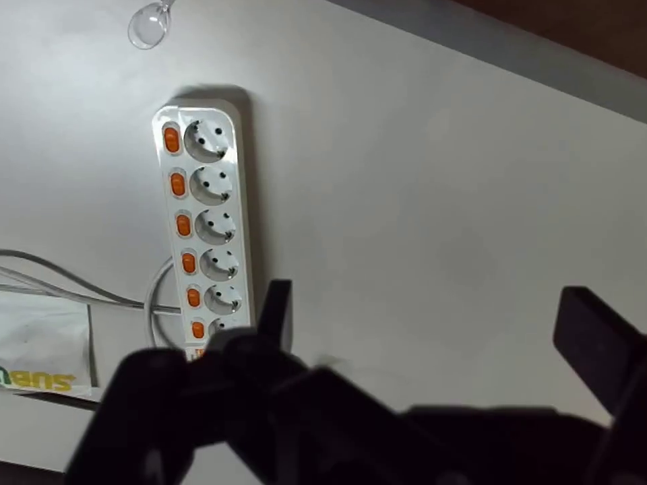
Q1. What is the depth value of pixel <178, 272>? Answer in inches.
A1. 19.9 inches.

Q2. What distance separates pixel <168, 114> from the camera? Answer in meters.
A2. 0.434 meters.

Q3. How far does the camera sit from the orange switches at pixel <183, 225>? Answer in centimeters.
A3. 48.1 centimeters.

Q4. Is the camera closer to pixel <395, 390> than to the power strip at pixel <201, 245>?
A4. No.

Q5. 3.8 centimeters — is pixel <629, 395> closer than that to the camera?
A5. No.

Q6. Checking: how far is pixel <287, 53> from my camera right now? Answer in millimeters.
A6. 438 millimeters.

